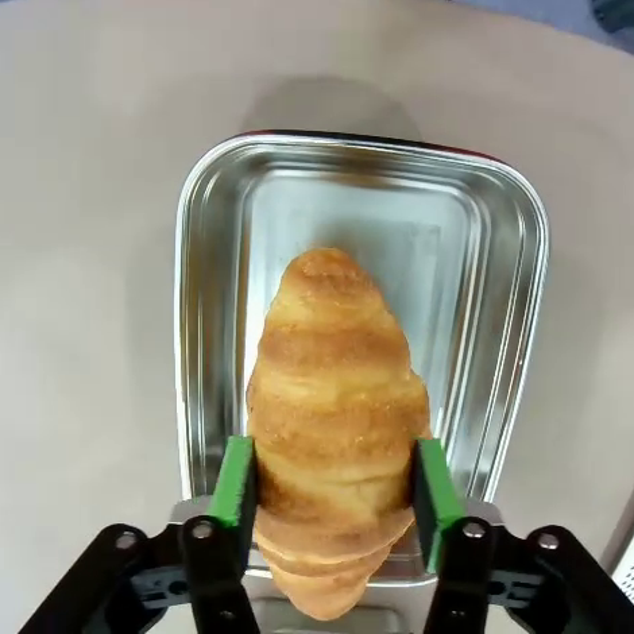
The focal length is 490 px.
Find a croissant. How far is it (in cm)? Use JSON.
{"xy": [335, 412], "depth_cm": 12.1}
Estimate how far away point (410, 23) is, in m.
0.18
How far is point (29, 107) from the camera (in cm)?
19.2
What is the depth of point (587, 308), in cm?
21.8
